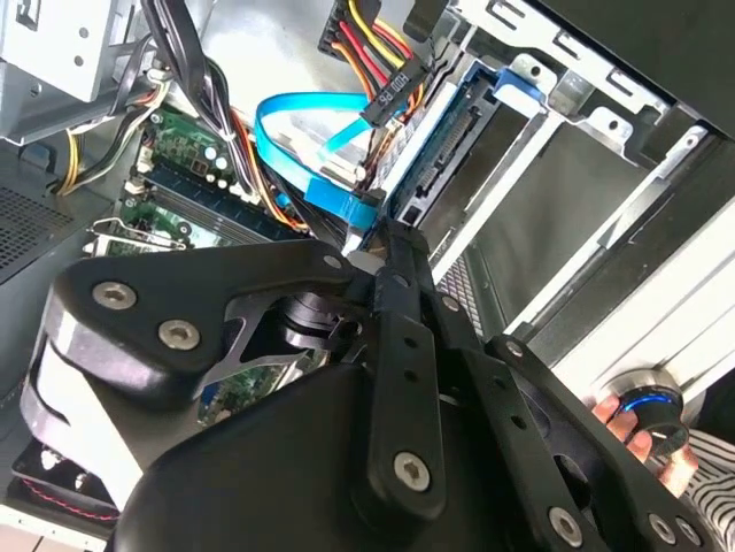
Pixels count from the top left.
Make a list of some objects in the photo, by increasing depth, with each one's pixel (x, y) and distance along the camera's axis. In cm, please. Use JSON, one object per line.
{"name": "black power connector", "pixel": [403, 82], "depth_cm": 13.5}
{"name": "black cable bundle", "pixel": [132, 69], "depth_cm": 23.4}
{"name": "black cable bundle", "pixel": [203, 83], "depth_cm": 23.9}
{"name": "black cable bundle", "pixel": [325, 227], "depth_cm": 27.8}
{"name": "green circuit board", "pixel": [177, 138], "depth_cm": 31.9}
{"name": "black cable bundle", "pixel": [116, 145], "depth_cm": 31.9}

